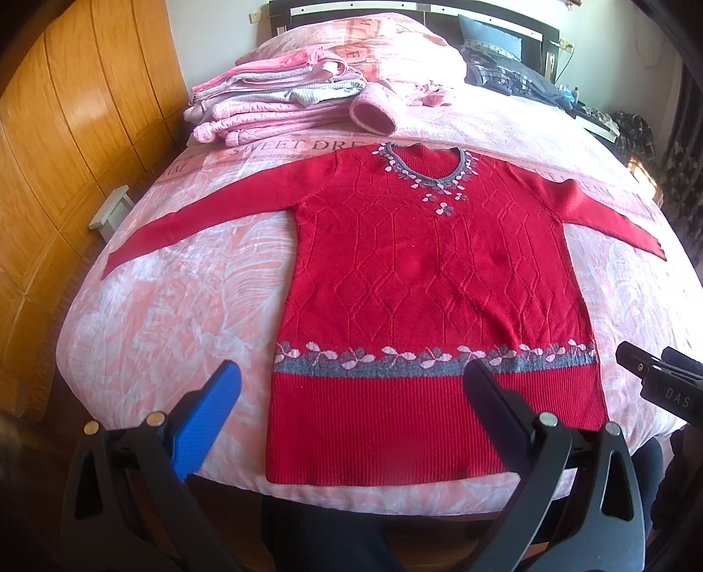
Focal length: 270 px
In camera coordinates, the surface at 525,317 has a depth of 10.8 inches.
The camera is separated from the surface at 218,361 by 10.5 inches.
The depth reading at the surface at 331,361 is 10.4 inches.
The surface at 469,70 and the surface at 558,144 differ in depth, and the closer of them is the surface at 558,144.
